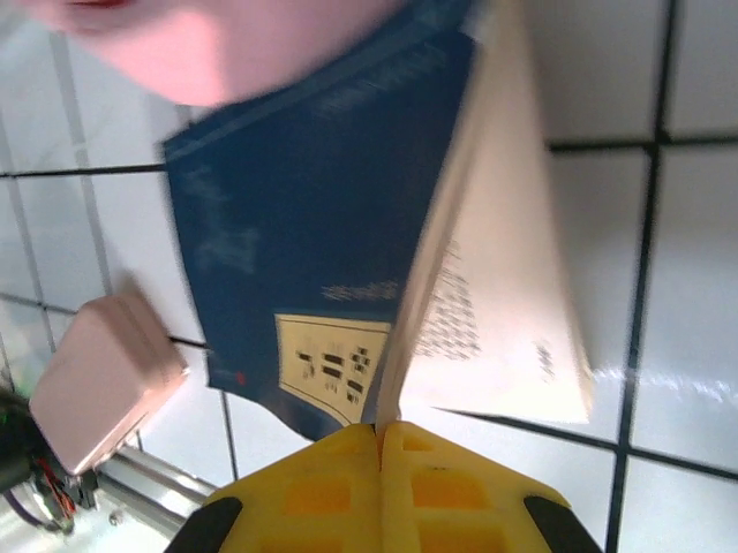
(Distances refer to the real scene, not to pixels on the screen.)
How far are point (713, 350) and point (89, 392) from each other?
12.58 inches

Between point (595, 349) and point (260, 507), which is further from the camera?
point (595, 349)

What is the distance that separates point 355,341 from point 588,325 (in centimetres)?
8.6

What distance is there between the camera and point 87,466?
0.323m

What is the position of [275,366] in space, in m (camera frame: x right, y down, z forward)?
(-0.045, 0.041, 0.221)

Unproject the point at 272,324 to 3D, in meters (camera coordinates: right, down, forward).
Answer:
(-0.045, 0.020, 0.213)

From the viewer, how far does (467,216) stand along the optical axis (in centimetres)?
14.9

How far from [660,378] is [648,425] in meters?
0.018

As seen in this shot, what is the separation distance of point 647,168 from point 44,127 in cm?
33.6

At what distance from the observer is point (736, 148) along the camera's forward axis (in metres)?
0.120

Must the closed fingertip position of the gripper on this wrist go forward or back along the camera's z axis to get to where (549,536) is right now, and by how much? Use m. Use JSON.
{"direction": "back", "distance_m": 0.039}

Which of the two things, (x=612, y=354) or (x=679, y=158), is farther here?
(x=612, y=354)

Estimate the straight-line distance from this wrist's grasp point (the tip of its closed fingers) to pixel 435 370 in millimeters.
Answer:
85

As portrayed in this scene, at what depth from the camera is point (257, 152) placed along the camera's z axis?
191 millimetres

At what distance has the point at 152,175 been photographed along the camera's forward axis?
0.246m

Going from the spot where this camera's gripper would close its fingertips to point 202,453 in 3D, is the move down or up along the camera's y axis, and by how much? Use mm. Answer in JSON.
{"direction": "down", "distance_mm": 75}

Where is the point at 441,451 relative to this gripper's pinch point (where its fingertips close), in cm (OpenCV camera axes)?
(1.0, -0.6, -1.6)

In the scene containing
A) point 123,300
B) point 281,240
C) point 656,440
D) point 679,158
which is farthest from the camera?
point 123,300

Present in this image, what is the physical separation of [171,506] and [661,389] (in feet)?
1.067

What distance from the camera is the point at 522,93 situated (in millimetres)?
135

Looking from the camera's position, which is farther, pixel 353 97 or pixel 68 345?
pixel 68 345

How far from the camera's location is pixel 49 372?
1.000 ft

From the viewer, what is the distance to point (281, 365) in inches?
8.56

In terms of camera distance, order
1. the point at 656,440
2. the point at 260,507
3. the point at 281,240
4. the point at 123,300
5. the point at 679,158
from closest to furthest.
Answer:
the point at 260,507 < the point at 679,158 < the point at 656,440 < the point at 281,240 < the point at 123,300

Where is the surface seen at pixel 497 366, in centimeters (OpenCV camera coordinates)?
(4.6, 3.0, 16.1)

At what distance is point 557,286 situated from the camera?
5.63 inches

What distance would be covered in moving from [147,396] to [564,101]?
249mm
